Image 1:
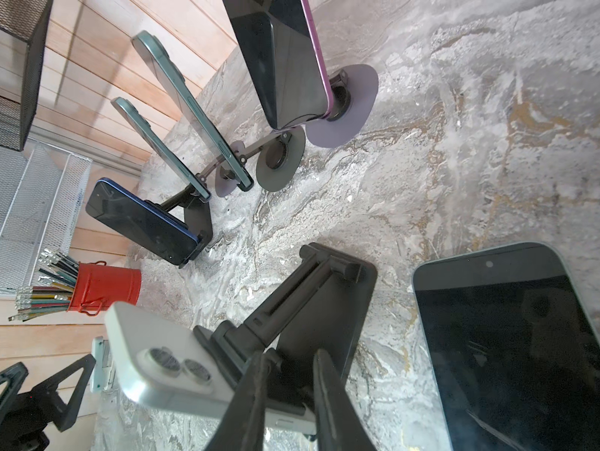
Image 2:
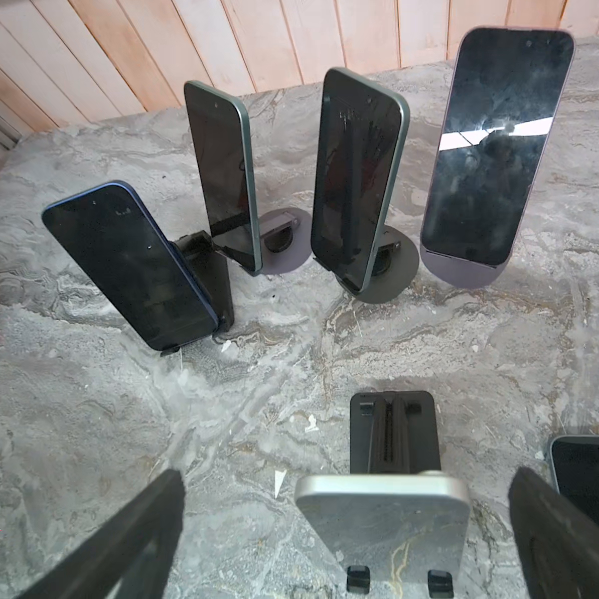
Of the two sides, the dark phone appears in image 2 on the left.
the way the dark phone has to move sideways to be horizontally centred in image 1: right.
